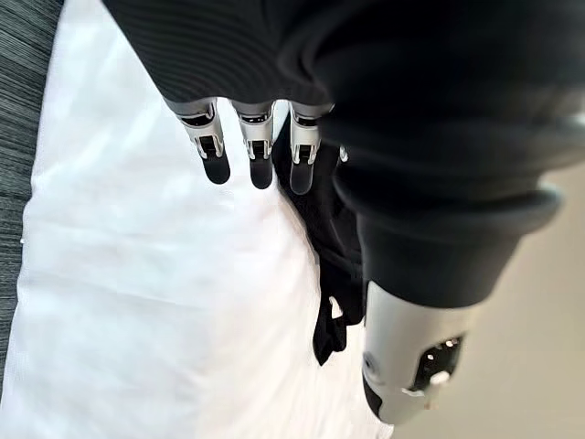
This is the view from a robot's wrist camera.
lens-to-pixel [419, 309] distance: 0.07 m.
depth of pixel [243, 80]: 0.08 m.
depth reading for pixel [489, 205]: 0.05 m.
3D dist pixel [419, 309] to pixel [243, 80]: 0.07 m.
